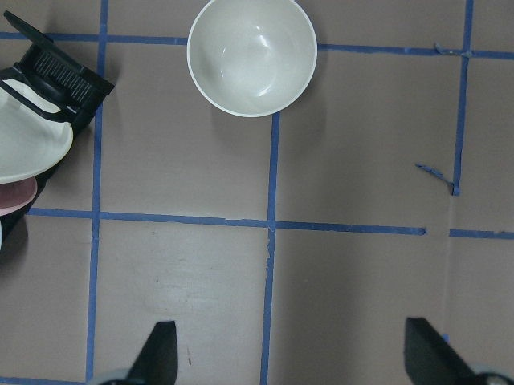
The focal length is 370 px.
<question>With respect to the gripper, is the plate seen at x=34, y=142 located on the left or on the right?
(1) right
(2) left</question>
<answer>2</answer>
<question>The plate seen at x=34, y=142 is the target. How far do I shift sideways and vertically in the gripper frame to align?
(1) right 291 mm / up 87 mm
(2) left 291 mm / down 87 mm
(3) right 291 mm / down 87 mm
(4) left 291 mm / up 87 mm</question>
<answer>4</answer>
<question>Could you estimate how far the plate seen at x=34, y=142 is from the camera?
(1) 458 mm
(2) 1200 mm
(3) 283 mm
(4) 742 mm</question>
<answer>1</answer>
